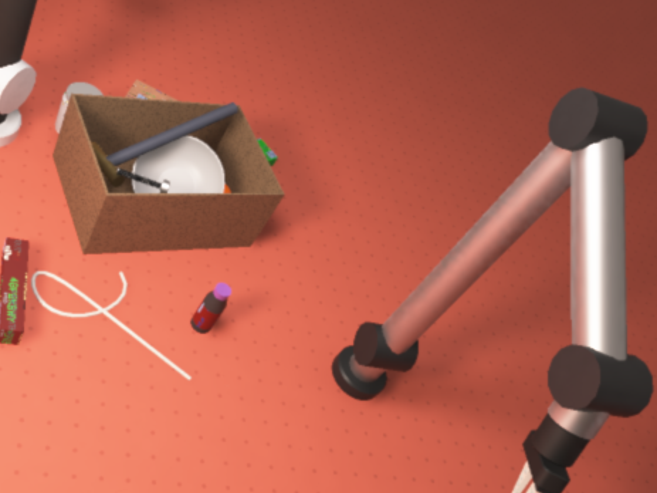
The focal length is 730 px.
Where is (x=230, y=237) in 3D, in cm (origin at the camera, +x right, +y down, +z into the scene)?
(-20.4, -1.8, 151.2)

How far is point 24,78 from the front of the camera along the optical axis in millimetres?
1335

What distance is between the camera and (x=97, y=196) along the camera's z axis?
1266mm

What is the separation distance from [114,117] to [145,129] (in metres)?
0.085

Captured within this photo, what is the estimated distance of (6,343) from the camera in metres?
1.141

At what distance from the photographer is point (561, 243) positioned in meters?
2.216

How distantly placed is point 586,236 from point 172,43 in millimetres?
1292

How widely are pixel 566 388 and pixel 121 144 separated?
39.33 inches

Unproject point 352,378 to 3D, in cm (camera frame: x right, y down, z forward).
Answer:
(4.6, 25.8, 143.0)

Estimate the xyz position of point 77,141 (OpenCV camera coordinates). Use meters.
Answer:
(-0.474, -0.200, 1.335)

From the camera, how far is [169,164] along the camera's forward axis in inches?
59.32

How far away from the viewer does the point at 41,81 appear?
158.4 cm

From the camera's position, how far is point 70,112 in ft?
4.461

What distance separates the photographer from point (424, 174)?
210.6cm

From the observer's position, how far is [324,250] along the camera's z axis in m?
1.686

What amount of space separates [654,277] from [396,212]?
93.3cm
